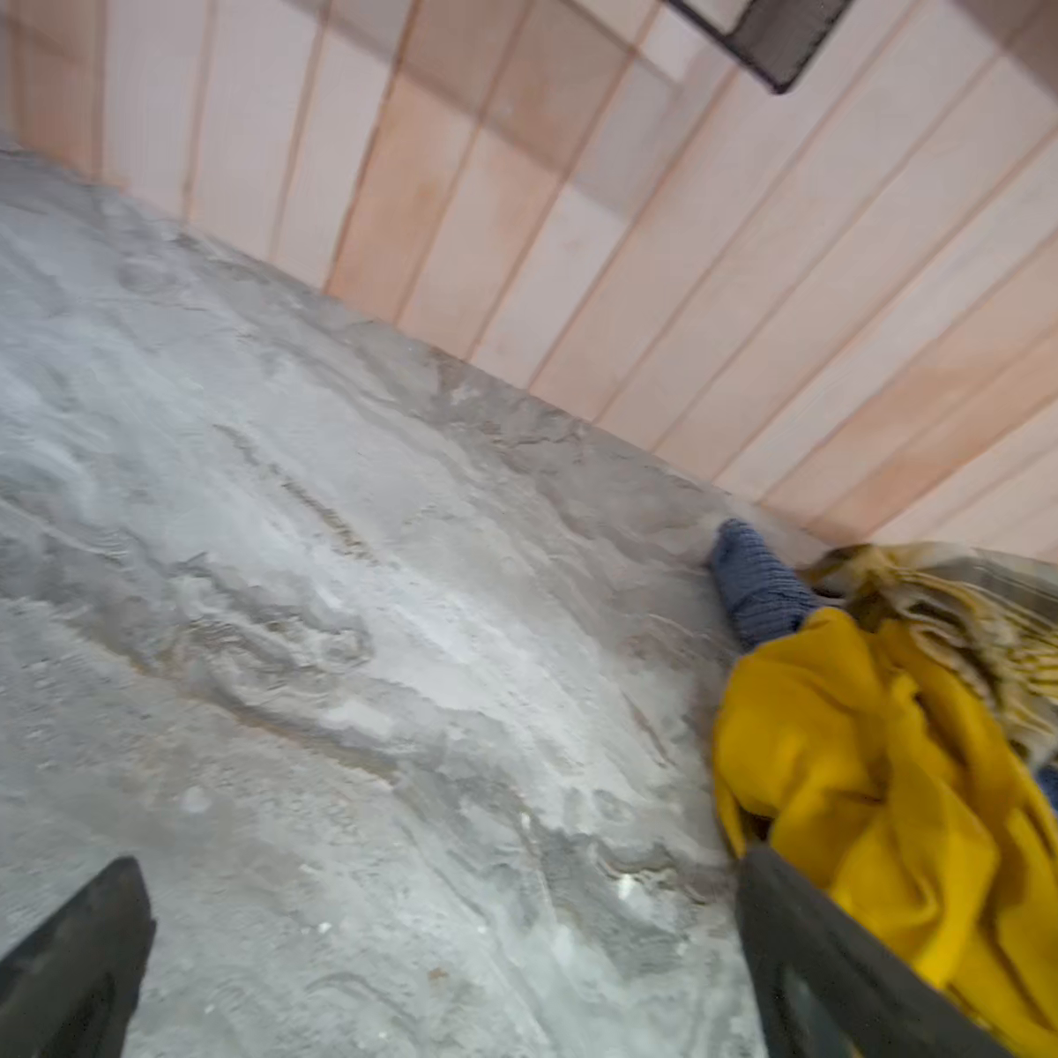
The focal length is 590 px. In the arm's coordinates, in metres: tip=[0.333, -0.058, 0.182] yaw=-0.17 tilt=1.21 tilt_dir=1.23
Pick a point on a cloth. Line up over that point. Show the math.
Cloth: pixel (860, 747)
Going straight down, the gripper lands at: (241, 1001)
Offset right in the picture ≈ 0.276 m
Offset up in the picture ≈ 0.097 m
Picture right, in the arm's axes = (cos(yaw), sin(yaw)) = (cos(-0.17), sin(-0.17)) = (0.986, -0.169)
Picture up, in the arm's axes = (-sin(yaw), cos(yaw)) = (0.169, 0.986)
Move = offset right * picture right + offset up * picture up = 0.276 * (0.986, -0.169) + 0.097 * (0.169, 0.986) = (0.289, 0.049) m
Target = tip + move = (0.333, -0.058) + (0.289, 0.049) = (0.622, -0.009) m
Length of the move = sqrt(0.289^2 + 0.049^2) = 0.293 m
Lined up already (within 0.02 m)? 0.293 >= 0.02, so no
